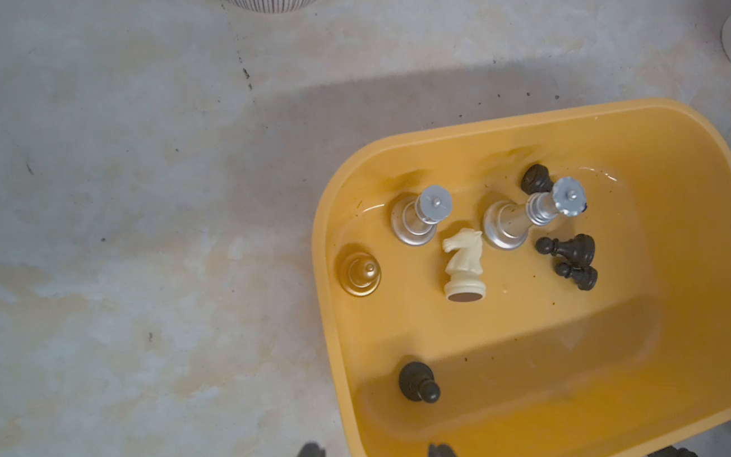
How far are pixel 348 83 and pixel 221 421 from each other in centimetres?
20.1

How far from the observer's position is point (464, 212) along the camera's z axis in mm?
243

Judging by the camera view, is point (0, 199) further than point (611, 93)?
No

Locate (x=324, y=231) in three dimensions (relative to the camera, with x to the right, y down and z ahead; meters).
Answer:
(-0.017, 0.002, 0.161)

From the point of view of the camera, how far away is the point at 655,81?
0.294 metres

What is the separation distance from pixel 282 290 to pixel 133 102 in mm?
132

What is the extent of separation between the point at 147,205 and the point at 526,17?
281 mm

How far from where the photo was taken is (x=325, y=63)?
0.243 metres

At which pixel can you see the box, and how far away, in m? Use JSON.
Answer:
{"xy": [658, 248], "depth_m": 0.256}

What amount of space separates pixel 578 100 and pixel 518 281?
136 mm

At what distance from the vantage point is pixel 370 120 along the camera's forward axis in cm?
24.3

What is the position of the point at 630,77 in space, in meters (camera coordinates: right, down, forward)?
(0.201, -0.107, 0.290)

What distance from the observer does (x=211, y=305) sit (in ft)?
0.684

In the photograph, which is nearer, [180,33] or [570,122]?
[570,122]

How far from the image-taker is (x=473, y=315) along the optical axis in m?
0.235

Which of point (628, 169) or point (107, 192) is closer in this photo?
point (107, 192)

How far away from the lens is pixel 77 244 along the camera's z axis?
0.657 feet

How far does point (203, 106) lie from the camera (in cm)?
22.4
